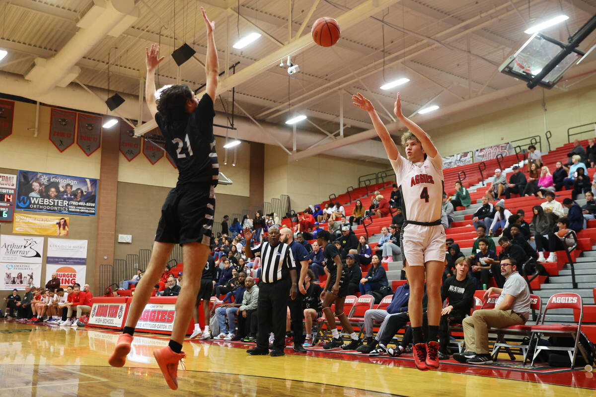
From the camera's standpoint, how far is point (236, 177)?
26.9 m

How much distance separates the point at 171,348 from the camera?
3.27 metres

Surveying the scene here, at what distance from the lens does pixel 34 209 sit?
2167cm

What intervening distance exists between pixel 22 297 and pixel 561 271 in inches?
765

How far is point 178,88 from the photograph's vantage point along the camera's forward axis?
3.61m

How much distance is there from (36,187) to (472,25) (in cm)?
1796

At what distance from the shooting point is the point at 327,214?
2123 cm

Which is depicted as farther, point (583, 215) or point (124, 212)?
point (124, 212)

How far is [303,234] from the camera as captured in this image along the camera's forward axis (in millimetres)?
16109

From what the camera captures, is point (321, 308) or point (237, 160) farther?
point (237, 160)

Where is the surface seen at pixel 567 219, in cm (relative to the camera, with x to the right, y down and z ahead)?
(555, 42, 1088)

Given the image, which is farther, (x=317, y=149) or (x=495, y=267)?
(x=317, y=149)

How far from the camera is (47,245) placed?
71.4ft

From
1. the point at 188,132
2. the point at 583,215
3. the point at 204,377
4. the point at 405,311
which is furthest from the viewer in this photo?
the point at 583,215

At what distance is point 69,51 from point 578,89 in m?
18.9

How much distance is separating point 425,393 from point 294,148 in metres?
19.7

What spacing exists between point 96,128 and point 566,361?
21.5 m

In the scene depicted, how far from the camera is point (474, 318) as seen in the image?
6957 mm

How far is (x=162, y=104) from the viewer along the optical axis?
3586mm

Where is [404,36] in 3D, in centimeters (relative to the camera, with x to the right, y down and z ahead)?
(364, -554, 1805)

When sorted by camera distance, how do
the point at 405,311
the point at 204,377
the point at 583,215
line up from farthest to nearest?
the point at 583,215
the point at 405,311
the point at 204,377

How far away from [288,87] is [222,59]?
3364 mm

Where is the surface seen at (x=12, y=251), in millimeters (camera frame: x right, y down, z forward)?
(-11297, 2114, 20906)
